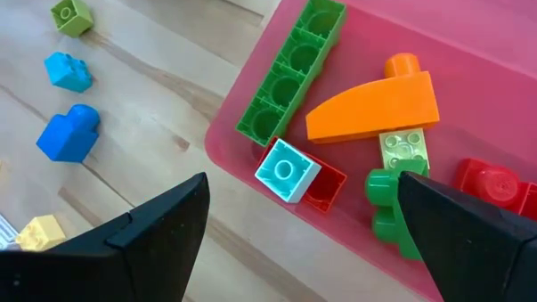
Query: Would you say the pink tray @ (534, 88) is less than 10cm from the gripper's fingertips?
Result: no
